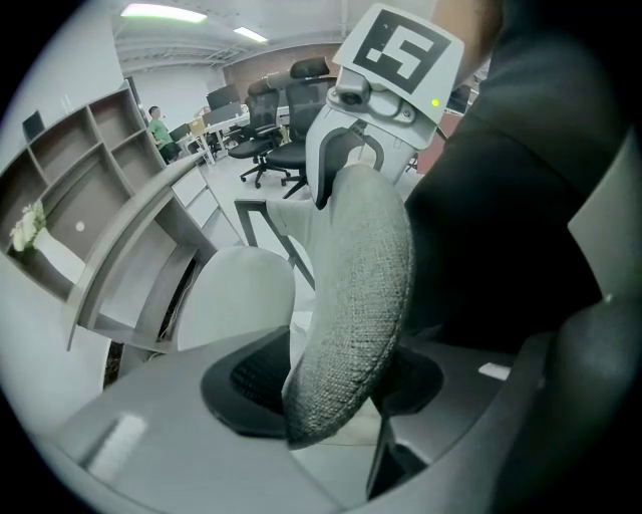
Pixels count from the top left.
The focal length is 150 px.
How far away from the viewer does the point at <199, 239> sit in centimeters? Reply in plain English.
Its depth is about 76.0 cm.
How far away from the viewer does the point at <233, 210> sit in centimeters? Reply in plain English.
Its depth is about 146.9 cm.
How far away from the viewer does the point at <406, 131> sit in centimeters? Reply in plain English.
Its depth is about 9.9 cm.
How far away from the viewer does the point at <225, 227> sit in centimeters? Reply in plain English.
Its depth is about 91.4 cm.
